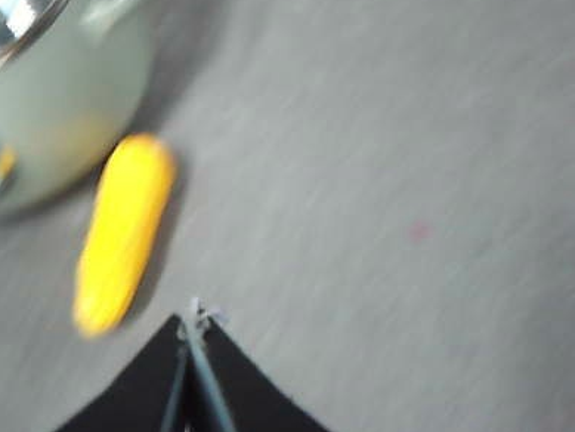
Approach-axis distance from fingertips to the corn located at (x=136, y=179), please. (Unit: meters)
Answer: 0.285 meters
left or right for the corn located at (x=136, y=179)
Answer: left
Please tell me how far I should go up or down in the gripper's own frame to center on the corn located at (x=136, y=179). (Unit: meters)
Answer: down: 0.069 meters
